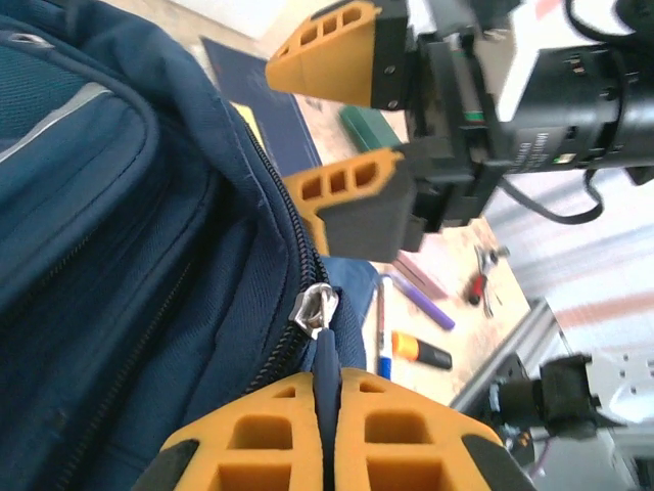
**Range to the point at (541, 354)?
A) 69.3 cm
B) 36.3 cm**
A) 69.3 cm

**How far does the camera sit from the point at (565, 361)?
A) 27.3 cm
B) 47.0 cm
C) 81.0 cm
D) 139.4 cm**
B) 47.0 cm

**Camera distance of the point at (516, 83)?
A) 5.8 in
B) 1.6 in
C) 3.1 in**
A) 5.8 in

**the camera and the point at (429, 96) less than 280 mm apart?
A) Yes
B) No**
A) Yes

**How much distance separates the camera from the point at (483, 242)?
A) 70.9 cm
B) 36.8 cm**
A) 70.9 cm

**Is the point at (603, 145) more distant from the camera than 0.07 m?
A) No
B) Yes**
B) Yes

